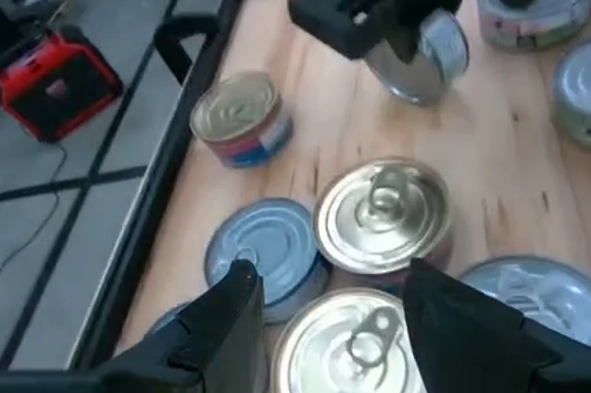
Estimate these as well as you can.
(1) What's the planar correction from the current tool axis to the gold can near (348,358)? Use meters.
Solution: 0.02 right, 0.10 down
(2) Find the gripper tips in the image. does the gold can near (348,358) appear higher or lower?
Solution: lower
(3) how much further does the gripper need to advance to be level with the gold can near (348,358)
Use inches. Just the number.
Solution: 4
